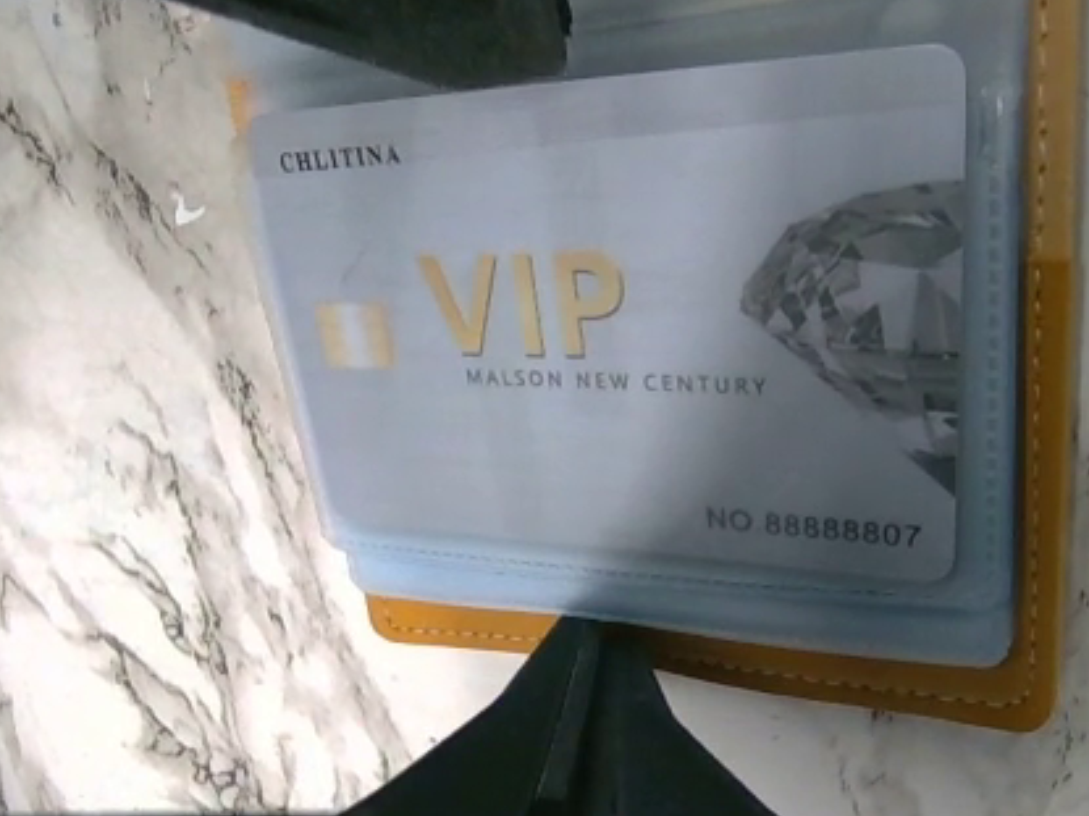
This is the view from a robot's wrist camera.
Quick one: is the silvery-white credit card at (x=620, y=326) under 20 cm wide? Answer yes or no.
Yes.
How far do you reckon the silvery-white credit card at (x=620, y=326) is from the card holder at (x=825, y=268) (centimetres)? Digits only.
2.5
